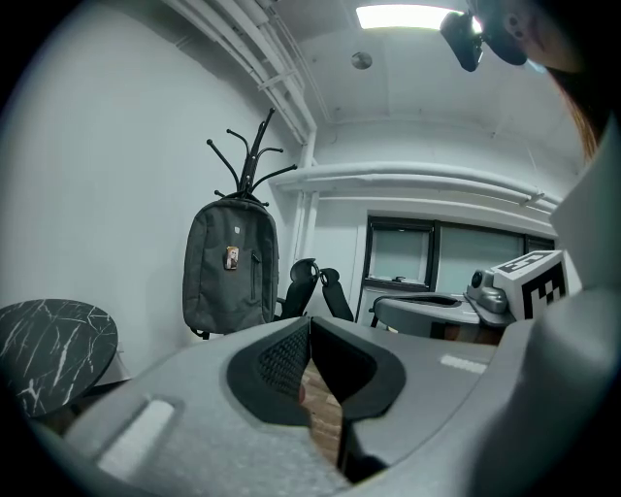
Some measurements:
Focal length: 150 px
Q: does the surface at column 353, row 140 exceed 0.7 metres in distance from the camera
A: Yes
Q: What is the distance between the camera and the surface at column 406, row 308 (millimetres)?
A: 106
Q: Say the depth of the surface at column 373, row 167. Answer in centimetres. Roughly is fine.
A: 117
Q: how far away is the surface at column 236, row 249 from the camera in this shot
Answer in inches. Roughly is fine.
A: 17
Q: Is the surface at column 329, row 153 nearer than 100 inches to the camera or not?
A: Yes
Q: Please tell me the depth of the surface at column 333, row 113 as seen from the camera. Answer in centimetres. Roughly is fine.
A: 169
